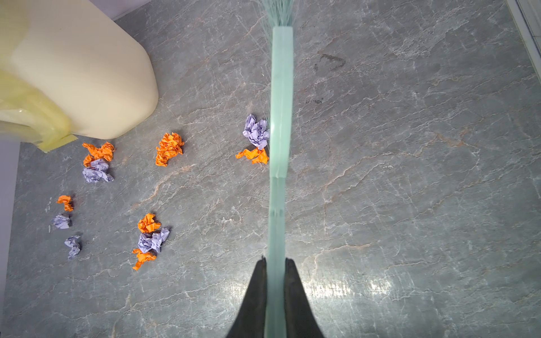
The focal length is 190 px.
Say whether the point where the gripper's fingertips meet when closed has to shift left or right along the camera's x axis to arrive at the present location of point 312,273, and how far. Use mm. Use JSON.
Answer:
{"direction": "right", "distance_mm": 58}

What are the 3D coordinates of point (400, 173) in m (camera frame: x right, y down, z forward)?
(0.175, 0.014, 0.262)

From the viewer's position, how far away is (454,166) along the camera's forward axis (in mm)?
246

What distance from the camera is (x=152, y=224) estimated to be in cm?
36.1

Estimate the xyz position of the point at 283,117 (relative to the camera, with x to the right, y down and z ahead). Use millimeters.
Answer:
(5, -20, 88)

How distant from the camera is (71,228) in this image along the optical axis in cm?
43.9

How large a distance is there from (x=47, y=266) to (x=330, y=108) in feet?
2.327

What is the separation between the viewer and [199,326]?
31.7 centimetres

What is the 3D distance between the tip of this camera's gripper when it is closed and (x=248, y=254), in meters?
0.235

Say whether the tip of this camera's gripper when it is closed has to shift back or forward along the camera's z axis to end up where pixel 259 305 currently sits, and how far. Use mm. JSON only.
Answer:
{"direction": "back", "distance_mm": 28}

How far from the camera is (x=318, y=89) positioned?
1.023 feet

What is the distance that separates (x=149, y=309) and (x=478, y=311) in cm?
49.2

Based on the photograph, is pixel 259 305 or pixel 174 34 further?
pixel 174 34

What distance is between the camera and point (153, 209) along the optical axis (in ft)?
1.238

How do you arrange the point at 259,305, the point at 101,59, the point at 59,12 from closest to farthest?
the point at 259,305
the point at 59,12
the point at 101,59

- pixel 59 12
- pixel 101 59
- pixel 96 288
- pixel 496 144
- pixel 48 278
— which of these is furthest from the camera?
pixel 48 278

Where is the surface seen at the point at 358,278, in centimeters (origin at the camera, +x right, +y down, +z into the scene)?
(11.6, 14.8, 26.0)

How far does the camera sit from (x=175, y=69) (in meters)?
0.411

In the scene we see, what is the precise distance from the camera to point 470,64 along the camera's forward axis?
0.840 feet

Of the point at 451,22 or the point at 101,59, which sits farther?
the point at 101,59

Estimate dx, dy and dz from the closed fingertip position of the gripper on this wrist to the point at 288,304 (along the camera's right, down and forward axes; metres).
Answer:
(0.006, -0.005, -0.029)

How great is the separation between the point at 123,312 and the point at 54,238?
0.874ft

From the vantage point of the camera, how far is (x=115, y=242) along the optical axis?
1.295ft

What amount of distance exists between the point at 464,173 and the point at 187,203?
1.390 feet

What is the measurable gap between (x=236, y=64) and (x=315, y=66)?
5.92 inches

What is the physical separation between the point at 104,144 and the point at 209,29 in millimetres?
327

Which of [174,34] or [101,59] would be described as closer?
[101,59]
